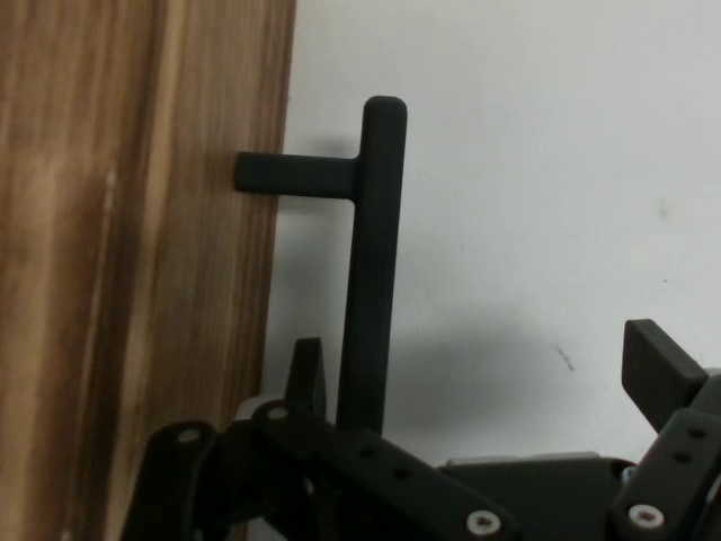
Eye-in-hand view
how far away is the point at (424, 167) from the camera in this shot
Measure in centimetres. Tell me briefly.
Approximately 29.5 cm.
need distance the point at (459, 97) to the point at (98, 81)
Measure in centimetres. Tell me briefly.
About 17.0 cm, straight-line.
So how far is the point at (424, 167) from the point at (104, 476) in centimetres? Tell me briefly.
18.4 cm
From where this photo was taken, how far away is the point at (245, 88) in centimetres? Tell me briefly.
23.9 cm or so.
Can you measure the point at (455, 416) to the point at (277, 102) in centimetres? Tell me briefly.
Roughly 15.1 cm in a straight line.
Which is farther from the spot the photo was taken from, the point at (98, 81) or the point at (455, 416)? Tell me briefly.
It would be the point at (455, 416).
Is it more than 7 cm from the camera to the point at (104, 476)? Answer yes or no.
Yes
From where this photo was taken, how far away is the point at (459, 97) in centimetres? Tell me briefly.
Approximately 29.6 cm.
